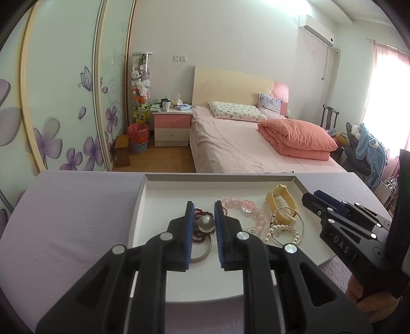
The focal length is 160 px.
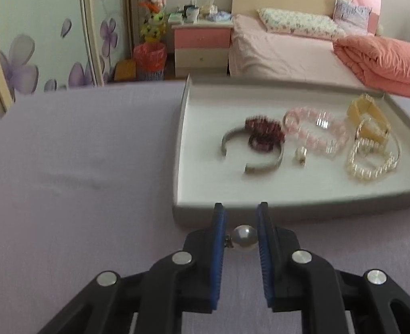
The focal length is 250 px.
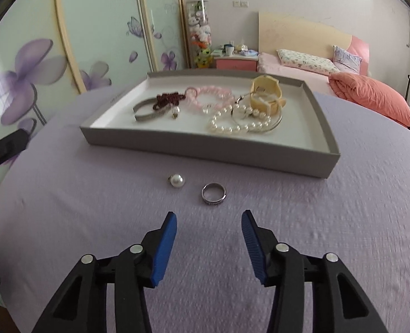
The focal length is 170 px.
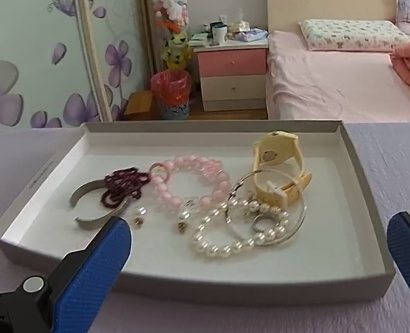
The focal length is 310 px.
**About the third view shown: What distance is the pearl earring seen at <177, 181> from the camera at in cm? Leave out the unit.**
15.6

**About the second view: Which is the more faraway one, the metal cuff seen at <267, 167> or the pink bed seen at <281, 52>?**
pink bed

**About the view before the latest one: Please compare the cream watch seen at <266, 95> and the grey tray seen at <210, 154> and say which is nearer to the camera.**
grey tray

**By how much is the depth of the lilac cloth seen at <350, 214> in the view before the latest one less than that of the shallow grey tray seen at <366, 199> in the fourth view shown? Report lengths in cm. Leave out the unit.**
11.1

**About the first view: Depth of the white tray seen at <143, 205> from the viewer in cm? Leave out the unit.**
24.4

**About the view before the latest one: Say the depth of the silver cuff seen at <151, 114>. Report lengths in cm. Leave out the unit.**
23.8

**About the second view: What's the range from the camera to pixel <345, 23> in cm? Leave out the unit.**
162.4

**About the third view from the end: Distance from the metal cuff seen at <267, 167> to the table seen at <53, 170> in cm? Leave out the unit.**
23.6

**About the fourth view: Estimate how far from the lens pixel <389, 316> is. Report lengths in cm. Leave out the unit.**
16.6

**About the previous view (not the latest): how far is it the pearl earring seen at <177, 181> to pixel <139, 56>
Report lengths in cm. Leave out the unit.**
140.6

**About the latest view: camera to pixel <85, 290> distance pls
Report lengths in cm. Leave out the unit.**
8.3

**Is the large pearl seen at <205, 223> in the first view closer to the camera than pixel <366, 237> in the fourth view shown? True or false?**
true

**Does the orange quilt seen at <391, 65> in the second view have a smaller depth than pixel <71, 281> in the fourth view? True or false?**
false

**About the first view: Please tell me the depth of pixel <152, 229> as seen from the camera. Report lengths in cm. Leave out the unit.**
21.2

